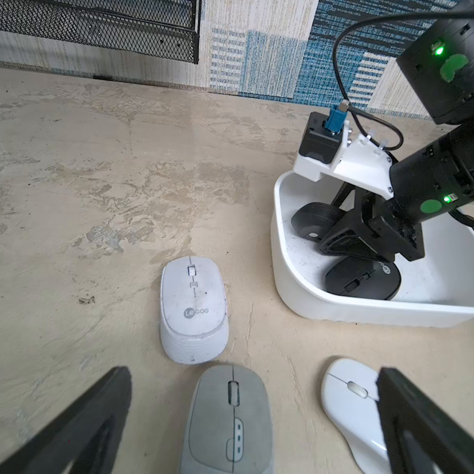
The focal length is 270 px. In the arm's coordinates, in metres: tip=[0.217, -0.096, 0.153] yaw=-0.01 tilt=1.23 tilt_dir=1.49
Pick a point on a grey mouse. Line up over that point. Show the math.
Grey mouse: at (230, 422)
Going straight down, the gripper lands at: (223, 432)
Gap right in the picture ≈ 0.005 m
Gap up in the picture ≈ 0.005 m
Picture right, in the arm's axes = (cos(yaw), sin(yaw)) = (cos(-0.01), sin(-0.01)) = (1.000, -0.010)
Picture up, in the arm's axes = (-sin(yaw), cos(yaw)) = (0.010, 1.000)
Move = gap right * picture right + gap up * picture up = 0.005 * (1.000, -0.010) + 0.005 * (0.010, 1.000) = (0.005, 0.005) m
Goal = tip + move = (0.217, -0.096) + (0.005, 0.005) = (0.222, -0.091) m
Length of the move = sqrt(0.005^2 + 0.005^2) = 0.007 m
Already lined up (within 0.02 m)? 0.007 < 0.02, so yes
